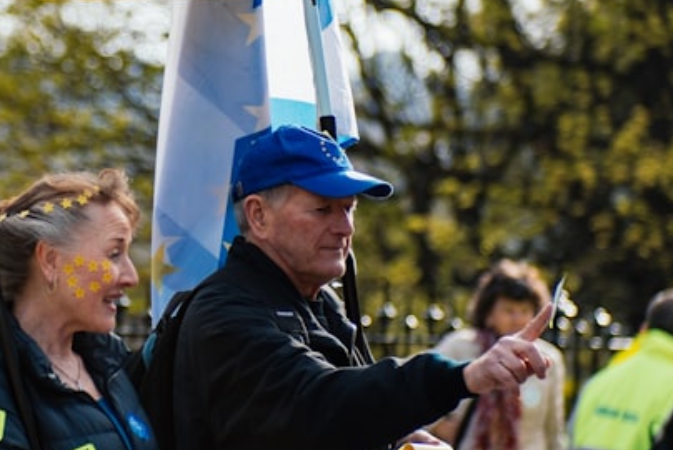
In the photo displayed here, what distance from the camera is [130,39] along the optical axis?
59.7 ft

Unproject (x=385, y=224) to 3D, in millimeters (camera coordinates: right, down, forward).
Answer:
(419, -8, 17454)

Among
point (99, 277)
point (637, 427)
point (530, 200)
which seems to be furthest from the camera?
point (530, 200)

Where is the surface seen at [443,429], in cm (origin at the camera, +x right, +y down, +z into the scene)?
(41, 79, 785)

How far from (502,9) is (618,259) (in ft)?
7.59

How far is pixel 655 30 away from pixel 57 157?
17.9ft

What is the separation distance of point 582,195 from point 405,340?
7825mm

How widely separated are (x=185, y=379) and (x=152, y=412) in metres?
0.16

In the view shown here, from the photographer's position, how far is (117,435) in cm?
370

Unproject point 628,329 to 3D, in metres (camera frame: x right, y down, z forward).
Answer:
(2.43, 0.87, 17.19)

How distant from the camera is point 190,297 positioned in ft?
13.0

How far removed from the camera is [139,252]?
62.1 feet

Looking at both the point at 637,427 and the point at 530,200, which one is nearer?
the point at 637,427

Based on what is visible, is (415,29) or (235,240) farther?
(415,29)

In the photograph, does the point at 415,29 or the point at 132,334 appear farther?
the point at 415,29

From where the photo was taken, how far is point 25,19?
18250 mm

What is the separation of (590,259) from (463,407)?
31.6 feet

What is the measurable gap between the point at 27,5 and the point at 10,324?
1473cm

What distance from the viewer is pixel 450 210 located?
1789cm

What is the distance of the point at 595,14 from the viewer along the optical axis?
16.9 meters

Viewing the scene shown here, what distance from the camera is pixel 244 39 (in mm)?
4928

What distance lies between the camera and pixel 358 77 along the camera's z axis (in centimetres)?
1771

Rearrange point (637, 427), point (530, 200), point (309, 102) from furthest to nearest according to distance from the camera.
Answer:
point (530, 200)
point (637, 427)
point (309, 102)
